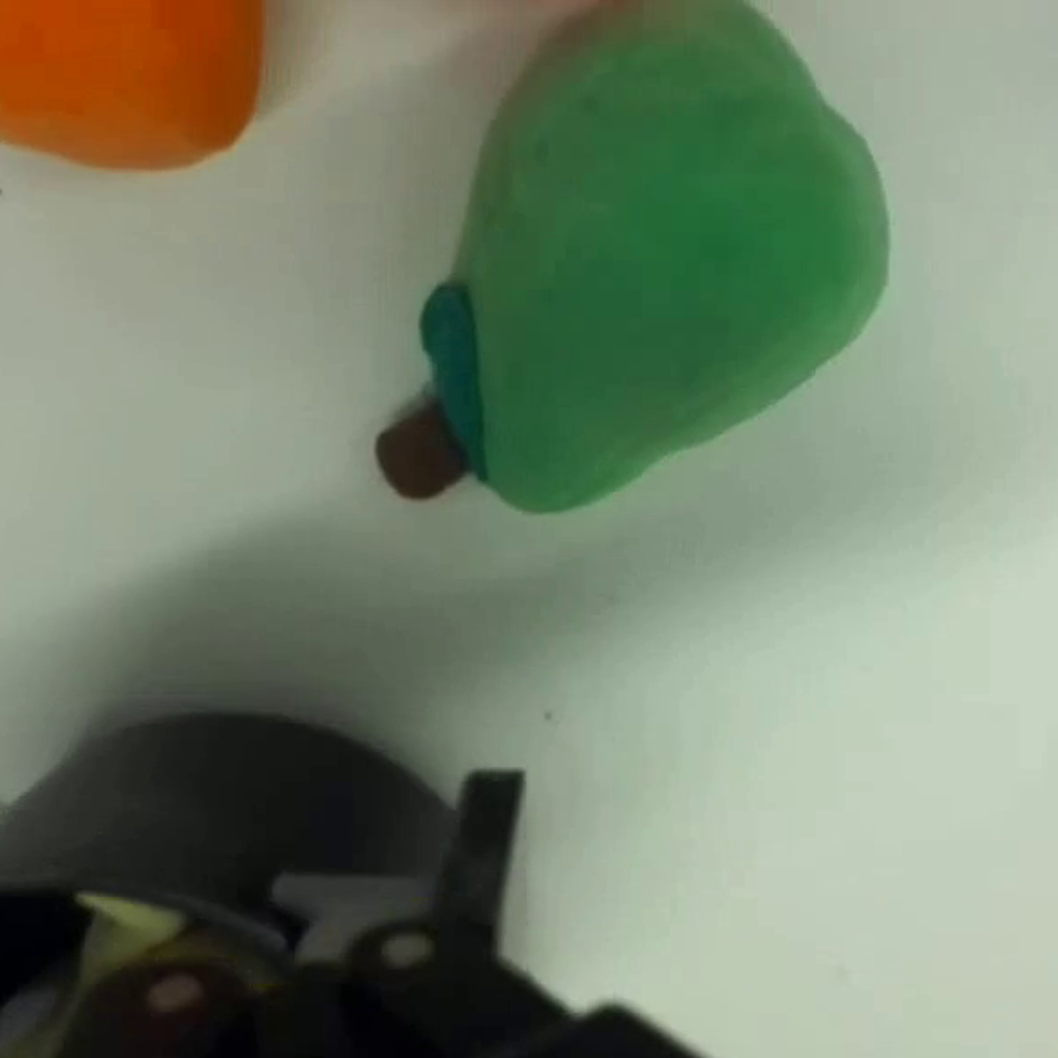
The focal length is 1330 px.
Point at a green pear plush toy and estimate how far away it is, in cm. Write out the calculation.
Pixel: (664, 283)
Opposite edges: (471, 209), (842, 349)
Size in pixels = sqrt((842 - 471)**2 + (349 - 209)**2) = 397 px
Physical size ~ 5.8 cm
Distance = focal length * physical size / size in pixels = 1330 * 5.8 / 397 = 19.4 cm
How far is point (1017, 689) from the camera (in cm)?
26.0
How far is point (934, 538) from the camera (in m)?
0.251
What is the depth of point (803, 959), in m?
0.277
